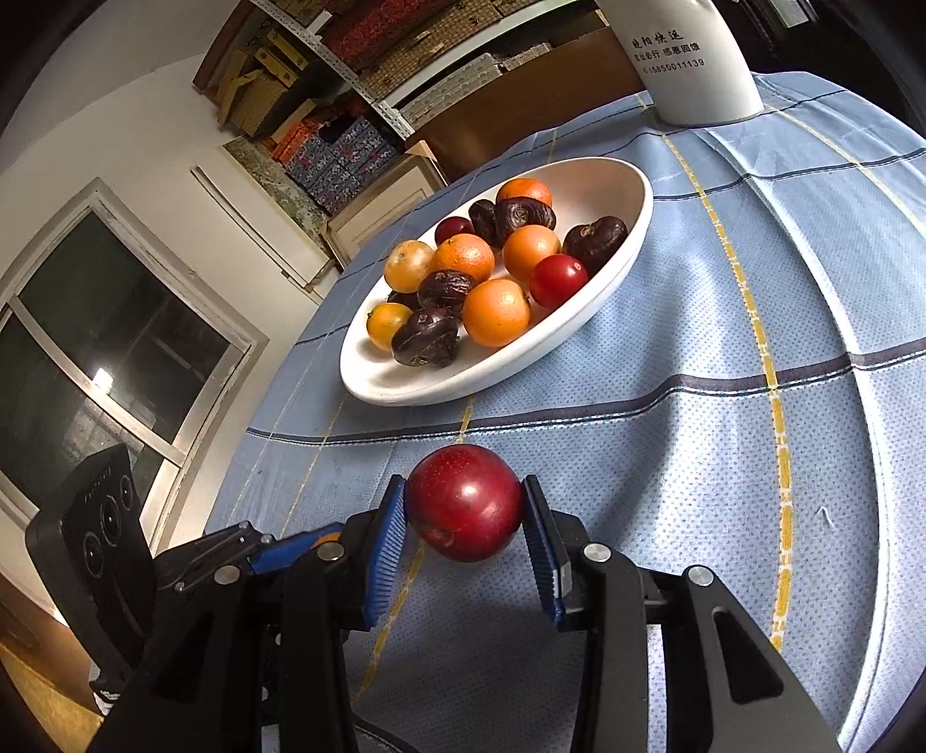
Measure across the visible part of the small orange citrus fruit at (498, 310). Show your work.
True span ≈ 3.6 cm
Edges: (465, 328), (526, 297)
Apparent span = √((526 - 465)² + (328 - 297)²) = 68 px
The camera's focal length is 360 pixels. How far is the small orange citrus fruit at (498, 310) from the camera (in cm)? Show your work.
Distance from the camera = focal length · true span / apparent span = 360 · 3.6 / 68 = 19.1 cm
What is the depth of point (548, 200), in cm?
24.6
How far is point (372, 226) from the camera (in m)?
1.311
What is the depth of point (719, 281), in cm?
13.8
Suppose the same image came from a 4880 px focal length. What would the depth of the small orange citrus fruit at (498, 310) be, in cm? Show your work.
Distance from the camera = focal length · true span / apparent span = 4880 · 3.6 / 68 = 258.4 cm
